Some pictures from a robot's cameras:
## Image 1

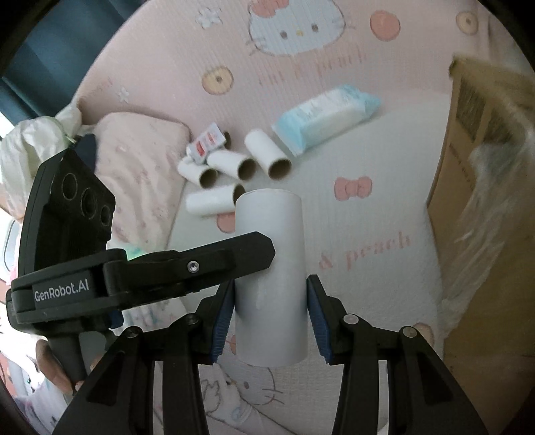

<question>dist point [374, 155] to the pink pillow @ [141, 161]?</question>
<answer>roughly 46.5 cm</answer>
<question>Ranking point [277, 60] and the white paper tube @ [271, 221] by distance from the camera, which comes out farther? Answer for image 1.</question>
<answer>point [277, 60]</answer>
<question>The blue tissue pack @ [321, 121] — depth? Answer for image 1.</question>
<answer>roughly 28.7 cm</answer>
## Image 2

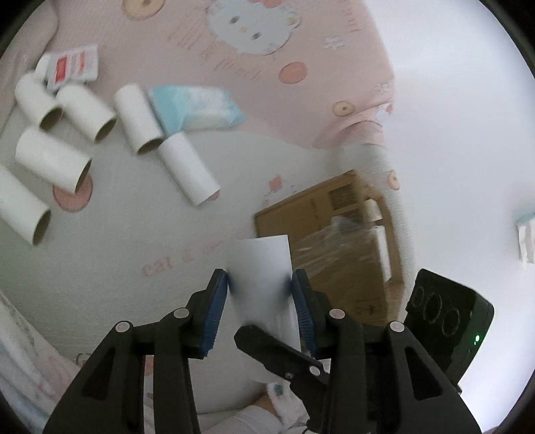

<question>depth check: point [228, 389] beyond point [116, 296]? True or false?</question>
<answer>true</answer>
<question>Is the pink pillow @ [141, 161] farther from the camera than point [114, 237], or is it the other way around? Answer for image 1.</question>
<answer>the pink pillow @ [141, 161]</answer>
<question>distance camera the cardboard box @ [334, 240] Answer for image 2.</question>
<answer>roughly 26.1 cm</answer>
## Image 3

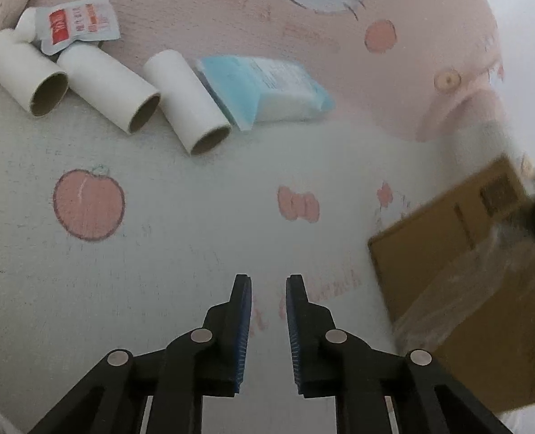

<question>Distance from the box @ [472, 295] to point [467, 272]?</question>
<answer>roughly 2.4 cm</answer>
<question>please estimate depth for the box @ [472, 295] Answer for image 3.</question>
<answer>roughly 19.8 cm</answer>
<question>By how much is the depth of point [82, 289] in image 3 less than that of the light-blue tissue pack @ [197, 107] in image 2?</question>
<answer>12.5 cm</answer>
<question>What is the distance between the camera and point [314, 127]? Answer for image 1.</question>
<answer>roughly 29.2 cm</answer>
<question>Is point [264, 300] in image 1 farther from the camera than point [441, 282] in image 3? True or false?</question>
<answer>false</answer>
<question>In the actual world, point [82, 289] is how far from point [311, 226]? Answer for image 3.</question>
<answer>roughly 21.4 cm</answer>
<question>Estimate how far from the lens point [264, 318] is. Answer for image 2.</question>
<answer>roughly 11.3 cm</answer>
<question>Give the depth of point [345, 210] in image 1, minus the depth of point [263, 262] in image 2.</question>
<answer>13.8 cm</answer>
